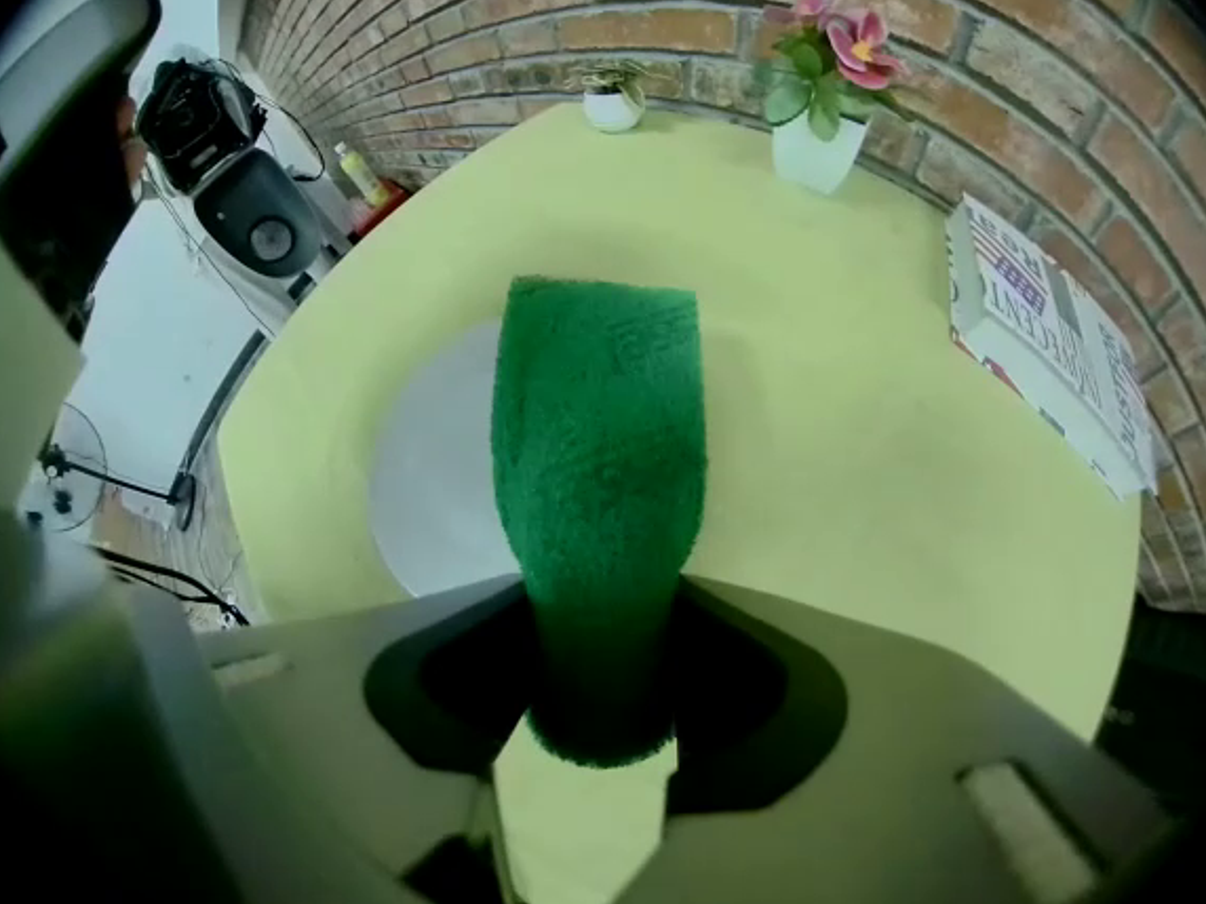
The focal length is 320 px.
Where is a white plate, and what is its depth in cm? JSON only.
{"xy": [424, 494], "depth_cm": 14.8}
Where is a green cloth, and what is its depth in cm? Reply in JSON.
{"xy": [595, 441], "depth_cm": 7.0}
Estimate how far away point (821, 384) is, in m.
0.147
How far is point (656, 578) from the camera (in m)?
0.073
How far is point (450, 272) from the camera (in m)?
0.214
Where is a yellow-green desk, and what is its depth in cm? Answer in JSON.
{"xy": [884, 462], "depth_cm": 12.9}
